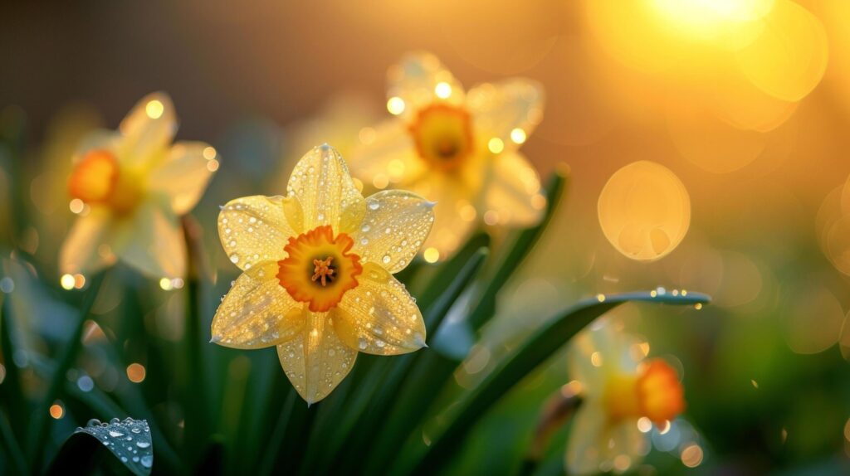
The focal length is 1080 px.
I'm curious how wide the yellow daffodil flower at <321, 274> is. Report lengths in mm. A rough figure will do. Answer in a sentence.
To fit around the yellow daffodil flower at <321, 274>, the fingers should spread 70 mm.
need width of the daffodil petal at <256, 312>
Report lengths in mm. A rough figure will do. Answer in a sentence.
The daffodil petal at <256, 312> is roughly 23 mm across.
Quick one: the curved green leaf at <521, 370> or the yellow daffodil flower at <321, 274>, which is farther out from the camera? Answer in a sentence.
Comparing the yellow daffodil flower at <321, 274> with the curved green leaf at <521, 370>, the object at greater depth is the curved green leaf.
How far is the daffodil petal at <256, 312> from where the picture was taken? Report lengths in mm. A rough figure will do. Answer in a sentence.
The daffodil petal at <256, 312> is at a depth of 330 mm.
